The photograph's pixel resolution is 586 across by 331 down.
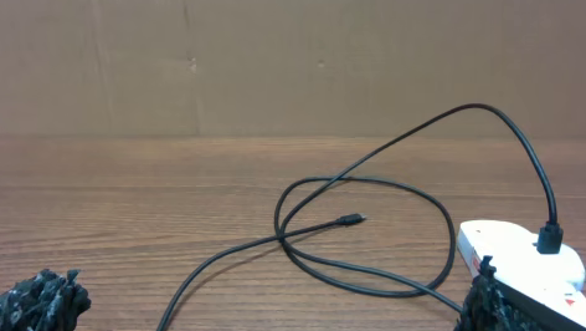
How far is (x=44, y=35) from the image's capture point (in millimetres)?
586

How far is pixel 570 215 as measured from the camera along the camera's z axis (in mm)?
445

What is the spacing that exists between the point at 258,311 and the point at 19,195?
1.196 feet

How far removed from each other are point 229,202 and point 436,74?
1.162 feet

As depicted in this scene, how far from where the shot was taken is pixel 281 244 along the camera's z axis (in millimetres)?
406

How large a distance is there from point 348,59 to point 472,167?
0.225 meters

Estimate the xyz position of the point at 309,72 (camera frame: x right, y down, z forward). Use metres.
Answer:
(0.024, -0.138, 0.598)

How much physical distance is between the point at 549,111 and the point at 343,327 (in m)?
0.495

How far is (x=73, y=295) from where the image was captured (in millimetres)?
94

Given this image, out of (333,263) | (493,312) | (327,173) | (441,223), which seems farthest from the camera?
(327,173)

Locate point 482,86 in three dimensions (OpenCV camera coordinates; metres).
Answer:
(0.277, -0.116, 0.598)

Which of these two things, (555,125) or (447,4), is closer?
(447,4)

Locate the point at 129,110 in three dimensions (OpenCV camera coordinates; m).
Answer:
(-0.265, -0.089, 0.635)

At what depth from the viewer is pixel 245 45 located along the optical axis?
0.583 metres

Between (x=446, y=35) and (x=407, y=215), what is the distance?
0.280 meters

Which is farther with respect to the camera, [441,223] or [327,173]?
[327,173]

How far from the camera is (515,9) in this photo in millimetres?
548

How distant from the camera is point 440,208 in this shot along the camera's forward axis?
17.95 inches

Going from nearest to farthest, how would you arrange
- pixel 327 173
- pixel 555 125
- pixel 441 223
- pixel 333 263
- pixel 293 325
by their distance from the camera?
pixel 293 325 < pixel 333 263 < pixel 441 223 < pixel 327 173 < pixel 555 125

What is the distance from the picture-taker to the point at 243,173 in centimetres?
53.5

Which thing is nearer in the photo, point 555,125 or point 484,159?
point 484,159

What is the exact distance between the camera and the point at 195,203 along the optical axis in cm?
47.2

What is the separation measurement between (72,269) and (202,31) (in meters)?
0.365
